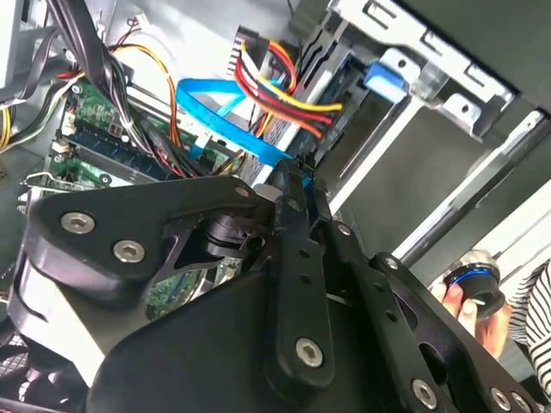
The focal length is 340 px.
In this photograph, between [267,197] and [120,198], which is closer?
[120,198]

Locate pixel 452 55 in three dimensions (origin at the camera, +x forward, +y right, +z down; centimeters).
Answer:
(12.4, 6.5, -5.5)

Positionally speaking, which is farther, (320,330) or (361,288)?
(361,288)

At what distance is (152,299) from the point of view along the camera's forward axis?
41.7 cm

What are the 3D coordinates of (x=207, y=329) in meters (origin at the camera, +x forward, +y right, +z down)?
(0.066, -0.013, 0.024)

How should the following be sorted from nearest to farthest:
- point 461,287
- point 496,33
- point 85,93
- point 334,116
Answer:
1. point 496,33
2. point 334,116
3. point 85,93
4. point 461,287

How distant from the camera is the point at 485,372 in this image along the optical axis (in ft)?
0.274

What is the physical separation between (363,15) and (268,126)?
123 mm

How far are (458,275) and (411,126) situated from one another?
8.69 inches

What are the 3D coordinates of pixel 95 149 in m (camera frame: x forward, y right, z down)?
(0.279, -0.146, -0.046)

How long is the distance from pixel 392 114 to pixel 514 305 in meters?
0.752

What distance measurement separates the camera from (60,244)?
0.205 feet

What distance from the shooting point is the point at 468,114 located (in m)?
0.147

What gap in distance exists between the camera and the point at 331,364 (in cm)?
6.3

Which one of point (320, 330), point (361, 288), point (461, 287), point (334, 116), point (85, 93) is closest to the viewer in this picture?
point (320, 330)

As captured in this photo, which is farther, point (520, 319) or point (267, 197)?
point (520, 319)

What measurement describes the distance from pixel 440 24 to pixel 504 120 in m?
0.051

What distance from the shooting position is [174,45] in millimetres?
276

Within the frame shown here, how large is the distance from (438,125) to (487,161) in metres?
0.081

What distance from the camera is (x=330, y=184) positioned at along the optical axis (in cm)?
17.3

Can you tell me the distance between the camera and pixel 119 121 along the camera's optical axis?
0.293 meters

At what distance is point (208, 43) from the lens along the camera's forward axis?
27.6 cm

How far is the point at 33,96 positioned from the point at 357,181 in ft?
0.947
